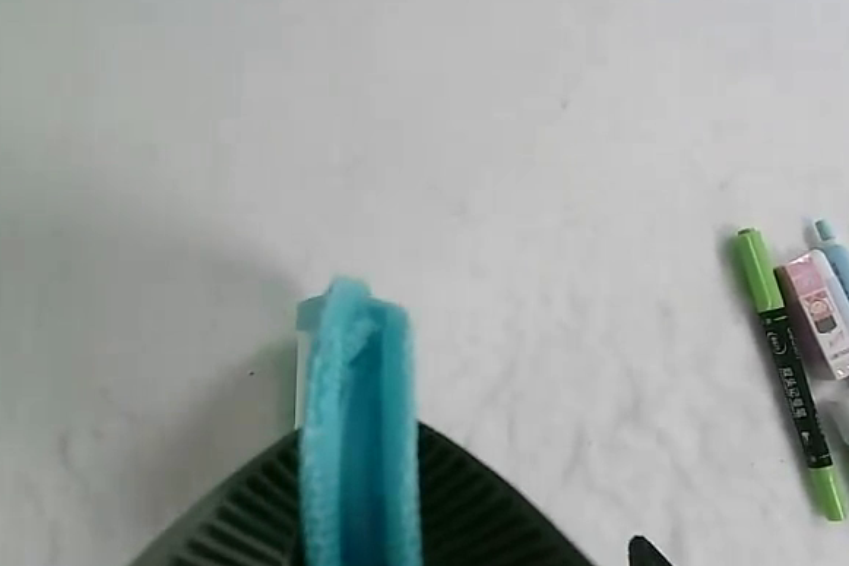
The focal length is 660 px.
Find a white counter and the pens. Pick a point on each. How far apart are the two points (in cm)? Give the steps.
White counter: at (371, 108), depth ≈ 30.5 cm
Pens: at (792, 373), depth ≈ 29.3 cm
Gap across the image ≈ 22.2 cm
Depth gap = 30.5 - 29.3 = 1.2 cm
Total distance = √(gap across the image² + depth gap²) = √(22.2² + 1.2²) = 22.2 cm
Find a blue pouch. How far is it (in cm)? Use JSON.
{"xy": [358, 417], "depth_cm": 10.6}
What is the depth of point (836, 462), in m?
0.294
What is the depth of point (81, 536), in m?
0.278
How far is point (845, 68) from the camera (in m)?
0.321
